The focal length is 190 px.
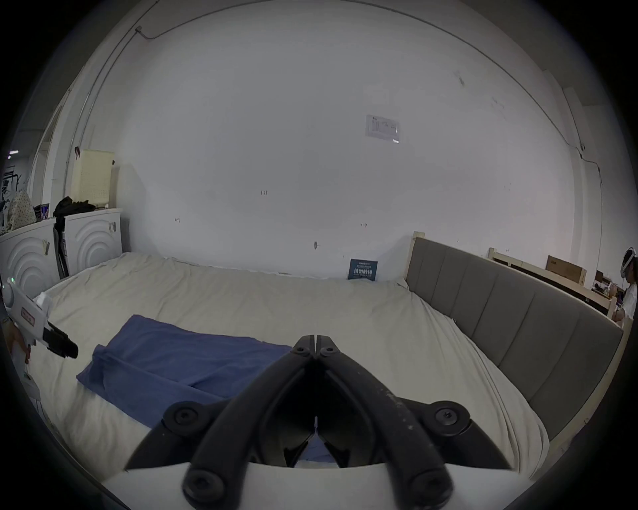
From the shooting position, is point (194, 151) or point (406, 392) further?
point (194, 151)

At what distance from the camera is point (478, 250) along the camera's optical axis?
1.142 metres

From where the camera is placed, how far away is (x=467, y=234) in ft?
3.658

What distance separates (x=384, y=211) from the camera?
3.545 ft

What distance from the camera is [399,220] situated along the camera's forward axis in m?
1.094

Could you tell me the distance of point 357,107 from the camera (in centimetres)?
92.3

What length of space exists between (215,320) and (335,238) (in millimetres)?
788

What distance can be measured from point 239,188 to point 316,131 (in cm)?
57.2

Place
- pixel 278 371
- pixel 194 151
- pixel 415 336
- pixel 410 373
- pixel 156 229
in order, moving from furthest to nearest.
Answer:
pixel 156 229 > pixel 194 151 > pixel 415 336 > pixel 410 373 > pixel 278 371

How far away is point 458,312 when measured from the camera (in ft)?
1.844

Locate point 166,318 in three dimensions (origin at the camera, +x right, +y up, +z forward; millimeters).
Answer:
(-497, -205, 459)

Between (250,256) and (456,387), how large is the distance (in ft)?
3.815

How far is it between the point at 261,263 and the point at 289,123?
88.0 cm

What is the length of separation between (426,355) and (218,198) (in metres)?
1.289

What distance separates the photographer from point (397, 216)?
108.8cm

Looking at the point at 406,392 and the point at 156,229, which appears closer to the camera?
the point at 406,392

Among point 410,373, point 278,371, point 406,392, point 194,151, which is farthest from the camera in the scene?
point 194,151

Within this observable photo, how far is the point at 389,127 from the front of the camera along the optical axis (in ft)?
3.136

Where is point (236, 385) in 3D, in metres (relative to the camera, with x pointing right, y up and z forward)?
(-0.181, -0.283, 0.321)

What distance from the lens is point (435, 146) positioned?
0.979m

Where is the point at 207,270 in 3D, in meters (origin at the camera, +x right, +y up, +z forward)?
(-0.629, -0.082, 0.947)

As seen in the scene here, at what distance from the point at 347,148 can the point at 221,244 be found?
976 millimetres

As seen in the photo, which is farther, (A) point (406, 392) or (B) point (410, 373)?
(B) point (410, 373)
